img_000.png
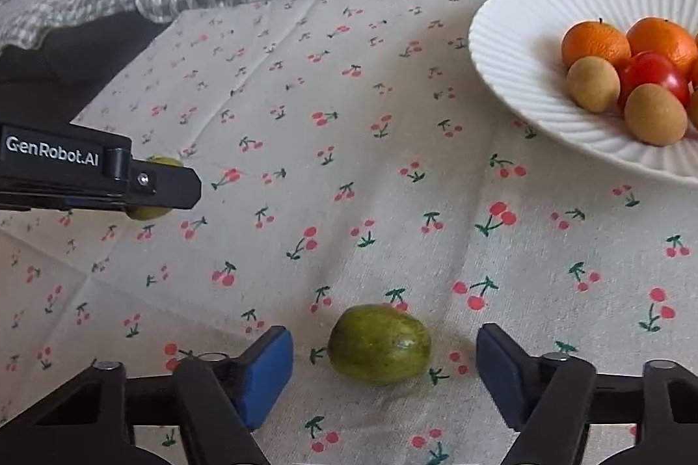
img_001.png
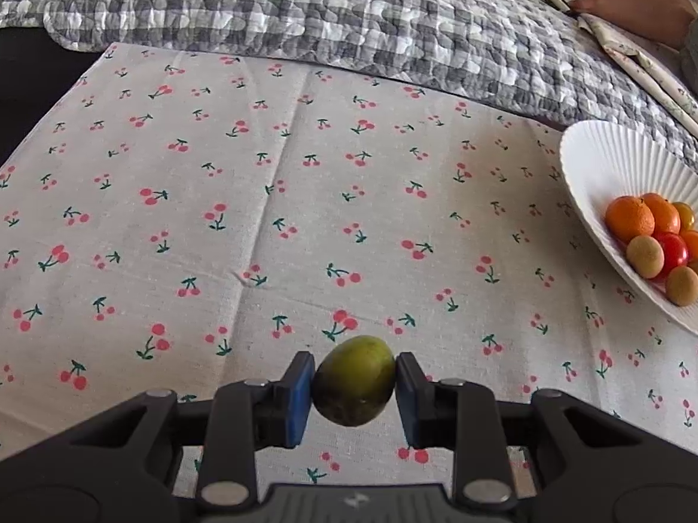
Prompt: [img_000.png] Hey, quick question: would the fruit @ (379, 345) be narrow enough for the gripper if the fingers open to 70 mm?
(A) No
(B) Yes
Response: B

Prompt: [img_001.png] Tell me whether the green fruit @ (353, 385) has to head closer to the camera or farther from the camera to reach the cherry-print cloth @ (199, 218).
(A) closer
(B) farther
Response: B

